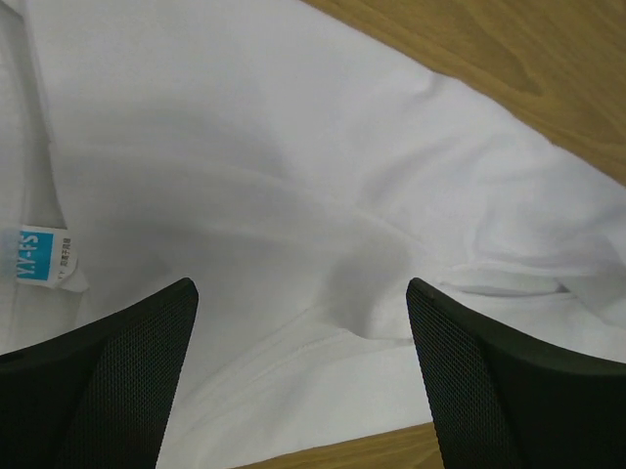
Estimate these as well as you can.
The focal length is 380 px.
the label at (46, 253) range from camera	0.145 meters.
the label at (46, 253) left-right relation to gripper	Left.
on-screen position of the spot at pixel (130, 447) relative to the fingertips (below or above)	Below.
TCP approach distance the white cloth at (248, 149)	0.061 meters.
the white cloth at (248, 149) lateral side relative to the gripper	Left.
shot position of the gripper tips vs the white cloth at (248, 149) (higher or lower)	Lower.
